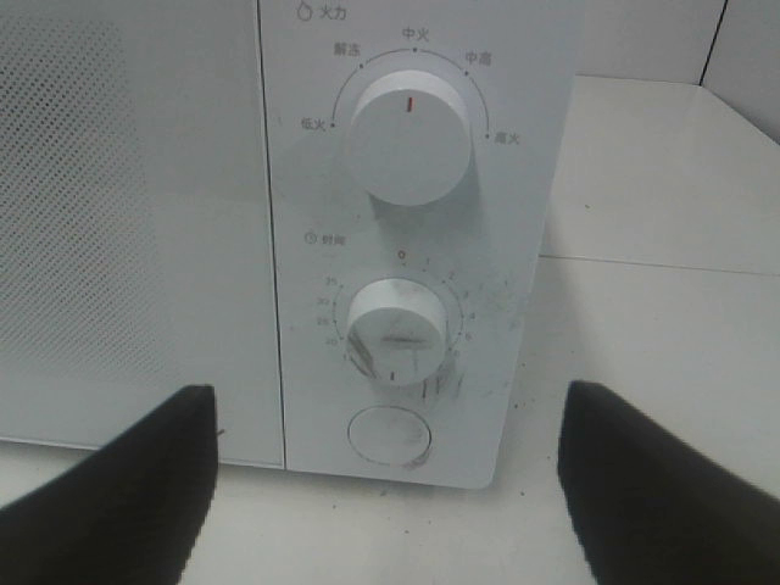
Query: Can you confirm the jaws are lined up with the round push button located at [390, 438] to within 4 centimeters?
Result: no
